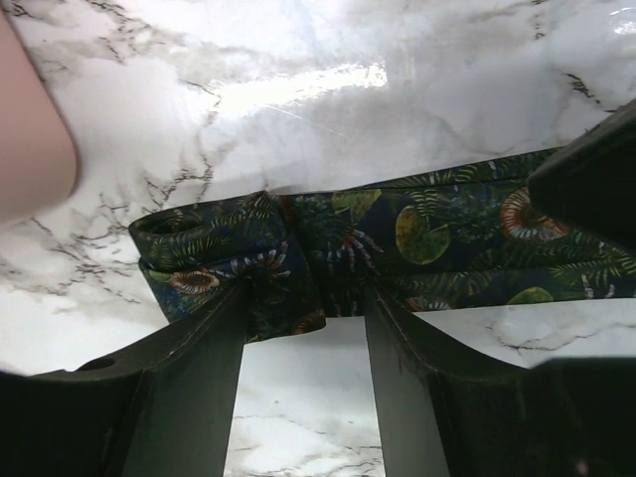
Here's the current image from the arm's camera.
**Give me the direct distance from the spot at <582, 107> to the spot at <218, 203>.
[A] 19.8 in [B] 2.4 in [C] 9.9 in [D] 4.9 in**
[D] 4.9 in

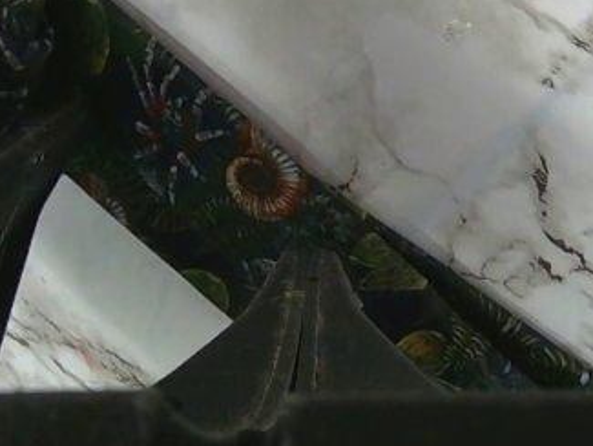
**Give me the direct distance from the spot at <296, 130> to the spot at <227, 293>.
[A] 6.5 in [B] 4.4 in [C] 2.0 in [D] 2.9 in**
[C] 2.0 in

